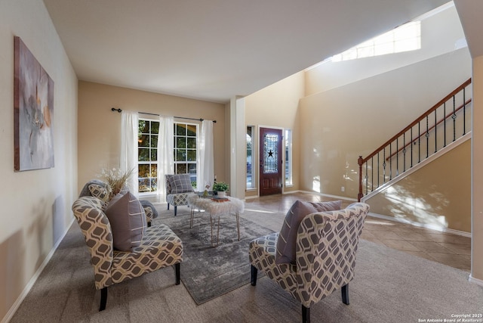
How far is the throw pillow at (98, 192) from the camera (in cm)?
288.9
